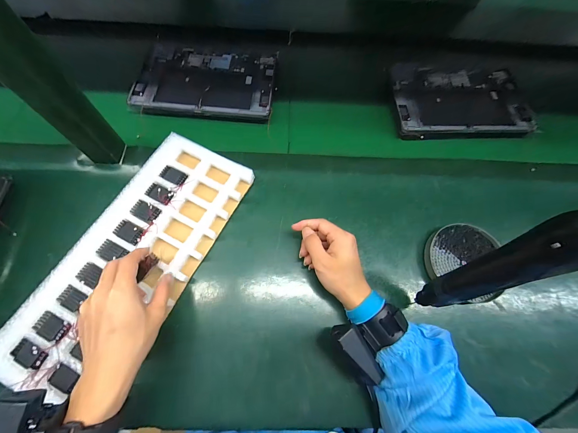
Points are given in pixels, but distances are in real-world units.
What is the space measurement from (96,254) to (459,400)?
470 millimetres

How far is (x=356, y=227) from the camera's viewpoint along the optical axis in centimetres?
39.7

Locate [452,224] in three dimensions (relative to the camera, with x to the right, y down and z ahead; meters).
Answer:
(0.251, 0.013, 0.386)

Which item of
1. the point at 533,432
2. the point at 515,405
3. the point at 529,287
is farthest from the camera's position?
the point at 529,287

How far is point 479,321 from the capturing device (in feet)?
1.152

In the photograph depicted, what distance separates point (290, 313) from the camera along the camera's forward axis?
34.8 cm

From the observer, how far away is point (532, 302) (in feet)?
1.187

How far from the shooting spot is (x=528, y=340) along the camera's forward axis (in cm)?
34.7

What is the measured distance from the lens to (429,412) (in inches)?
10.19

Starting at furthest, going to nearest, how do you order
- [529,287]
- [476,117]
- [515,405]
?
[476,117] → [529,287] → [515,405]

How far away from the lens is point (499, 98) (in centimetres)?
49.2

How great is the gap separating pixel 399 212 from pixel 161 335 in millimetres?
394

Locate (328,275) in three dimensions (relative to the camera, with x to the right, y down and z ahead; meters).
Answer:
(0.048, 0.072, 0.304)

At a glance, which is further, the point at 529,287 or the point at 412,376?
the point at 529,287

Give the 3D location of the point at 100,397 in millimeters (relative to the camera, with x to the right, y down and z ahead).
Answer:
(-165, 159, 220)

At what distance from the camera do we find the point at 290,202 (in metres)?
0.405

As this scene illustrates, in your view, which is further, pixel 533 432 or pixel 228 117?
pixel 228 117

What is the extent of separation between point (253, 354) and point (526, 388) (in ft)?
1.167

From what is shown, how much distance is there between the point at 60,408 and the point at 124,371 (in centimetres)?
5.4

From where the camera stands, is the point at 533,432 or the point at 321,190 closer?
the point at 533,432

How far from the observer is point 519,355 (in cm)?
34.0

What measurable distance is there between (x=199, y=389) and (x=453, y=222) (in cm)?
43.3

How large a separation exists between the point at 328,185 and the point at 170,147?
262mm
